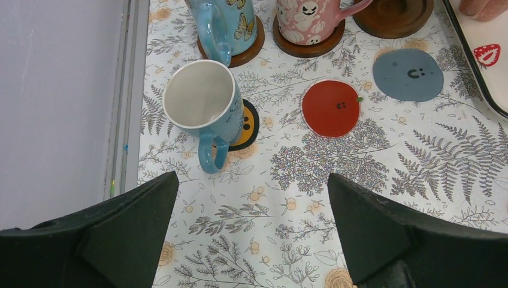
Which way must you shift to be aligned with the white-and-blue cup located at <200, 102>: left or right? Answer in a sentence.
Relative to the end effector, the white-and-blue cup located at <200, 102> falls on the left.

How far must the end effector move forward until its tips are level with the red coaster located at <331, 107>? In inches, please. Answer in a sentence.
Ignoring sideways offset, the red coaster located at <331, 107> is ahead of the fingertips along the tool axis by 7.3 in.

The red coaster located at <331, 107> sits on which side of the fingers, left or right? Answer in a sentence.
The red coaster located at <331, 107> is positioned to the gripper's right.

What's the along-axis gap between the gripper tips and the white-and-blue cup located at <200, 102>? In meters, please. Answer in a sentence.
In the pointing direction, the distance still to close between the jaws and the white-and-blue cup located at <200, 102> is 0.175 m.

